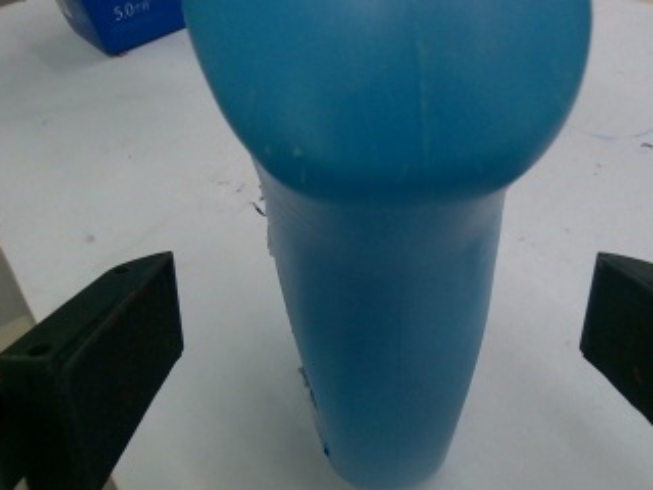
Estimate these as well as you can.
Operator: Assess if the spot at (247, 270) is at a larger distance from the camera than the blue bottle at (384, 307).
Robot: Yes.
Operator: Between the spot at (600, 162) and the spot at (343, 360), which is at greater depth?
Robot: The spot at (600, 162).
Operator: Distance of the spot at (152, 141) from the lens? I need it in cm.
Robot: 29.5 centimeters.
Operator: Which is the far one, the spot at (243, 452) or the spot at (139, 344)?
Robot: The spot at (243, 452).
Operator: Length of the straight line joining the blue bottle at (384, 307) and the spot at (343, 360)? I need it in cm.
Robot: 2.2 centimeters.
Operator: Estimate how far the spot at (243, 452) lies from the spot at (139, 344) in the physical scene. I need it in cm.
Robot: 10.9 centimeters.
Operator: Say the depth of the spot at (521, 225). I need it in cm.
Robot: 21.3 centimeters.
